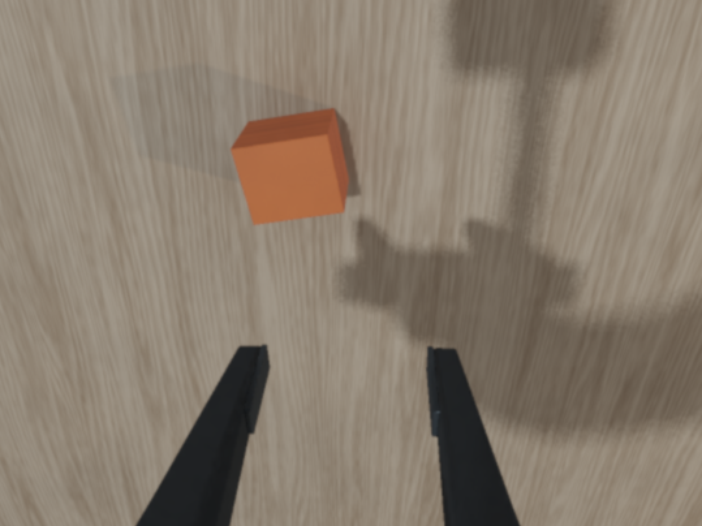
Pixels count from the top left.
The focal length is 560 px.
What is the direct line distance between the block located at (292, 167) and the surface at (116, 26)?

~10.3 centimeters

I want to know how far the surface at (401, 12) is from the surface at (446, 83).

~3.8 centimeters

The block located at (292, 167) is how far from the camera?

~24.4 centimeters

What is the depth value of the surface at (401, 12)?

~24.2 centimeters

